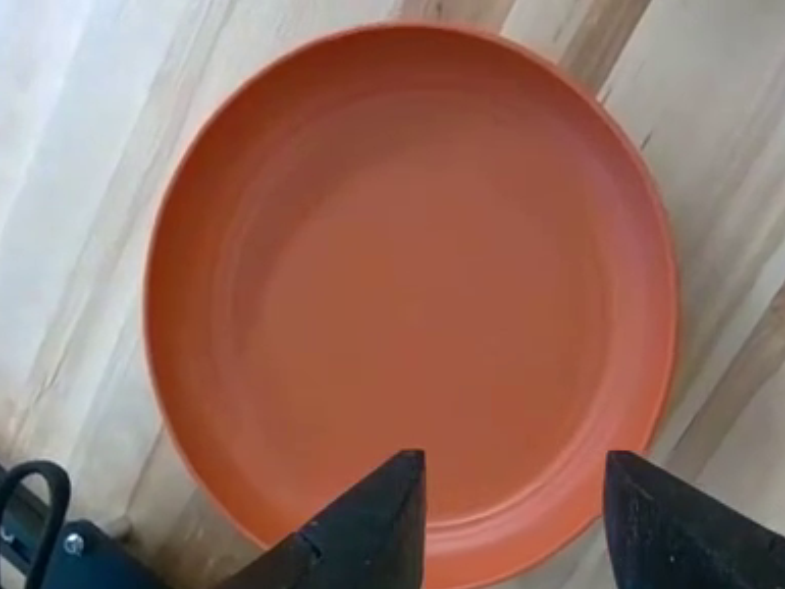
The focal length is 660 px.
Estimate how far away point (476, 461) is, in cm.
24.9
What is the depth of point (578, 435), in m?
0.24
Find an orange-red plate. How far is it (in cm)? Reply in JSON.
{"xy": [410, 296], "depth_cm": 25.4}
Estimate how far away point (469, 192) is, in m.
0.24
